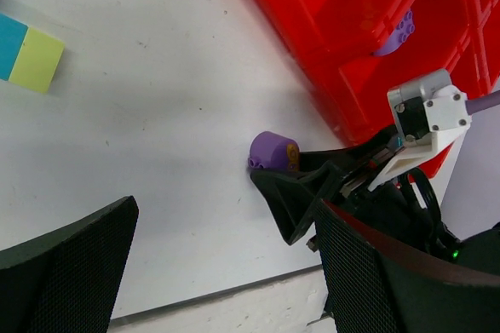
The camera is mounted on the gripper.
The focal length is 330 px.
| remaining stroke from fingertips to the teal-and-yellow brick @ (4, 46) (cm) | 7.3 |
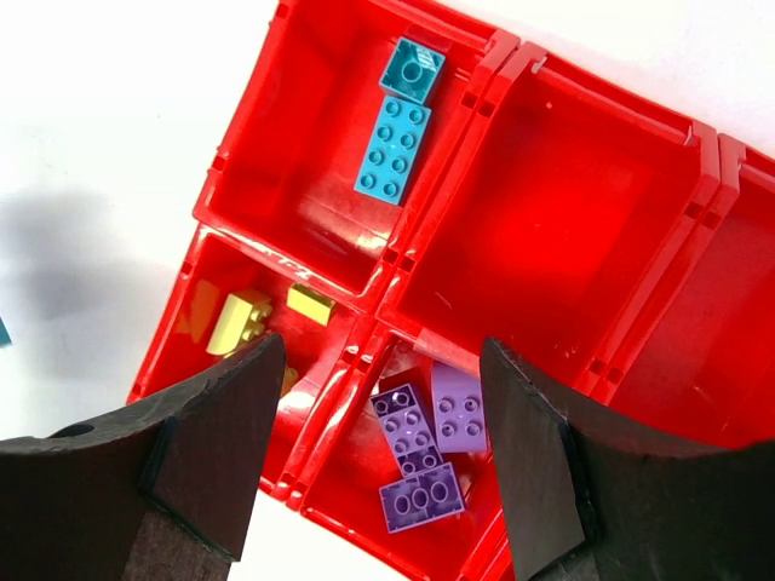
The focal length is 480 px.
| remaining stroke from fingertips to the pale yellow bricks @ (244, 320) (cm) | 11.2 |
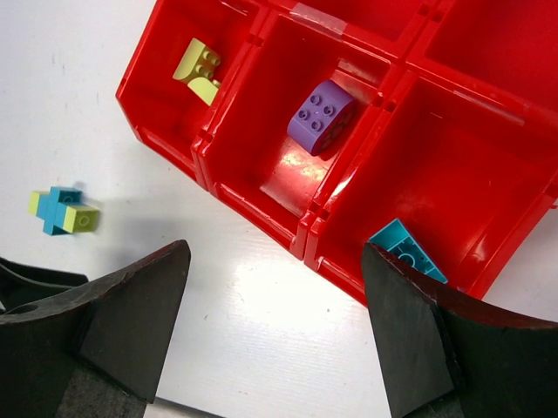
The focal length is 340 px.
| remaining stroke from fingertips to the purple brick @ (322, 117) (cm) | 16.6 |
